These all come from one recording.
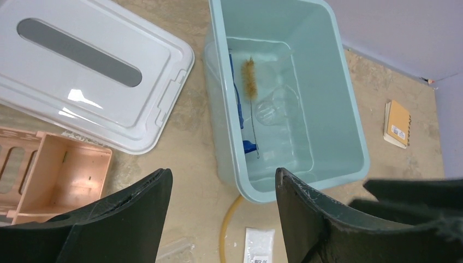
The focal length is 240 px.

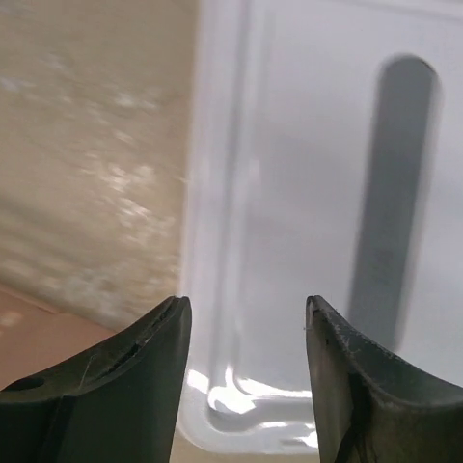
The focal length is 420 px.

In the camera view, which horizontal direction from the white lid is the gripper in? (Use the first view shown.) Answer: Right.
